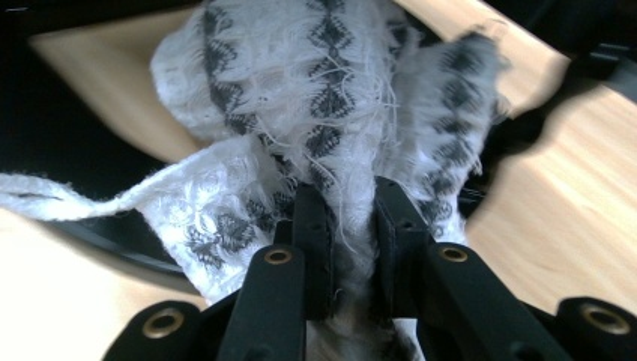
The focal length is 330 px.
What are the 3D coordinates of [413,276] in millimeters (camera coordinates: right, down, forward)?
(22, 22, 75)

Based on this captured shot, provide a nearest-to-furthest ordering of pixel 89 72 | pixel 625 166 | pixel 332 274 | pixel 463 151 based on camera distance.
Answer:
pixel 332 274, pixel 463 151, pixel 89 72, pixel 625 166

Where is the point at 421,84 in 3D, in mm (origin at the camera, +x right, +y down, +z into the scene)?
(34, -31, 107)

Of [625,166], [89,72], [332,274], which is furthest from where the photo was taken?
[625,166]

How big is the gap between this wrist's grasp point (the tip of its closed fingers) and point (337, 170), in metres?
0.026

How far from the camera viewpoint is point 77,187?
96mm

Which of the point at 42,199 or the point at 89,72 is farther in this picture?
the point at 89,72

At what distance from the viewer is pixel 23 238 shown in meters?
0.104

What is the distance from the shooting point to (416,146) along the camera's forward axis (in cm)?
10.4

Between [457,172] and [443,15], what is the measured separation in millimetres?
255

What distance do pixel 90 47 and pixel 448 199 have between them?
0.605 feet

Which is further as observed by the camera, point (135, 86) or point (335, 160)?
point (135, 86)

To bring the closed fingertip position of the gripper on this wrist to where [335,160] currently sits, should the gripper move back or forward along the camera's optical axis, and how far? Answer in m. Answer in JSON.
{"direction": "back", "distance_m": 0.024}

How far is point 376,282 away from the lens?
83 mm

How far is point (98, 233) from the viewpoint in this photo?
3.50 inches

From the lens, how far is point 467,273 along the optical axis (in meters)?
0.062

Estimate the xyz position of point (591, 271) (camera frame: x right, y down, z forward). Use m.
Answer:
(0.131, 0.044, 0.155)

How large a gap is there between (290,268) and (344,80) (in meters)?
0.053

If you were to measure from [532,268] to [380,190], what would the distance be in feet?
0.347

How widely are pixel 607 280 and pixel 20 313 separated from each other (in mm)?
230

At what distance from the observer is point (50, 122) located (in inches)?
4.87

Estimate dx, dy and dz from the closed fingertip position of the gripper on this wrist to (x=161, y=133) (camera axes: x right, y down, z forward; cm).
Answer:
(-7.8, -2.7, 3.1)

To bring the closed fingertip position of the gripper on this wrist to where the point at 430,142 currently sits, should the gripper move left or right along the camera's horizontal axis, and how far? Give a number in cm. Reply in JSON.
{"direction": "right", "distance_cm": 2.7}

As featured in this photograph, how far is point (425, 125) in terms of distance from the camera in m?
0.105

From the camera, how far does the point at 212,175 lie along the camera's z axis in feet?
0.313

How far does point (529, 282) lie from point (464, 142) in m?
0.085
